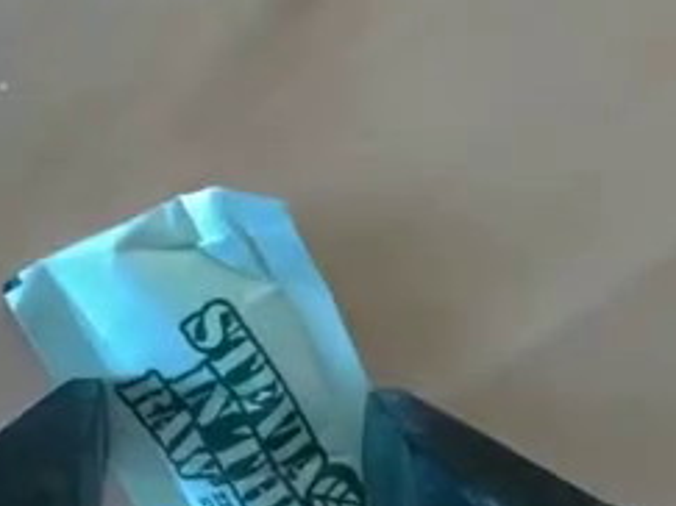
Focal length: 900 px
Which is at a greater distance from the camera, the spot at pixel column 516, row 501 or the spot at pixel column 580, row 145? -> The spot at pixel column 580, row 145 is the farther one.
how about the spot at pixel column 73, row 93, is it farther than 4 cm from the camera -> Yes
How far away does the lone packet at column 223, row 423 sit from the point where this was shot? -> Maybe 10.2 cm.
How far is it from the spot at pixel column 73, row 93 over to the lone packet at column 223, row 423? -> 4.1 cm
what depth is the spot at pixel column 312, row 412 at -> 10.6 cm.
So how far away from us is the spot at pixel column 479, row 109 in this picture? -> Depth: 11.0 cm.
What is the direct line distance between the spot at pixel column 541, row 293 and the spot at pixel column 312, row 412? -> The distance is about 3.3 cm.
